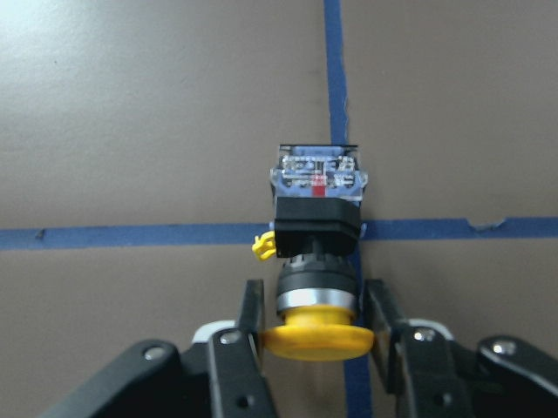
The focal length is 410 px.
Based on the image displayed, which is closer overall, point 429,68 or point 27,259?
point 27,259

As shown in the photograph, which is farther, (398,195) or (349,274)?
(398,195)

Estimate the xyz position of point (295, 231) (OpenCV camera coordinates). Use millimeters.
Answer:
(3, 8, 147)

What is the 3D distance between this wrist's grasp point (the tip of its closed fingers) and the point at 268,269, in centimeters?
2.6

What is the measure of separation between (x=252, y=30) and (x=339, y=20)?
50 millimetres

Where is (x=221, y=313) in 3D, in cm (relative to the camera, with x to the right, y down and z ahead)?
(-2.6, 4.3, 16.5)

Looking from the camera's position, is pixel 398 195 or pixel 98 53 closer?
pixel 398 195

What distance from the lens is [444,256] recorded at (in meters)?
0.172

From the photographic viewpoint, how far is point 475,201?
182 millimetres

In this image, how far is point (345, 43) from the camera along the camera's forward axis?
223mm

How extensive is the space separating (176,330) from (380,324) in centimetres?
8.2

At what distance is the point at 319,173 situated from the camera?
0.158 meters

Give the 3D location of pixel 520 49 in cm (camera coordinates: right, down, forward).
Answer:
(12.6, -8.5, 21.8)

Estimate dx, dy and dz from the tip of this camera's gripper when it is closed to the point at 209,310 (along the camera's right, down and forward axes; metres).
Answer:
(-0.042, 0.003, 0.006)

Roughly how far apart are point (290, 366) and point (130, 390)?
7.7cm

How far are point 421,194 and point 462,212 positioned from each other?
0.063ft

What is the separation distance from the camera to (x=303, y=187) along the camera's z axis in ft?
0.507

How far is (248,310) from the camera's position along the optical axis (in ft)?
0.435

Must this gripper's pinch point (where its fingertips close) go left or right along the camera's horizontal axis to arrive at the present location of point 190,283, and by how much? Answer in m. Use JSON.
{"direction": "left", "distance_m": 0.051}

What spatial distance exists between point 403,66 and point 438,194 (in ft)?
0.249

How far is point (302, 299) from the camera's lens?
0.445ft

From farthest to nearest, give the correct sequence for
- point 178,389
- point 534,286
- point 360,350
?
point 534,286
point 360,350
point 178,389

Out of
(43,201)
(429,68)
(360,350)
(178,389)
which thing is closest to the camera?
(178,389)

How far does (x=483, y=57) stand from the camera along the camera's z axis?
0.710ft

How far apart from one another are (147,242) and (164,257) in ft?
0.035

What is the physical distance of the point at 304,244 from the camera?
0.150 metres

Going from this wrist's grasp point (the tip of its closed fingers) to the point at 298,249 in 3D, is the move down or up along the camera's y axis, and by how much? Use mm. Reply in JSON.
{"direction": "up", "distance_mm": 23}
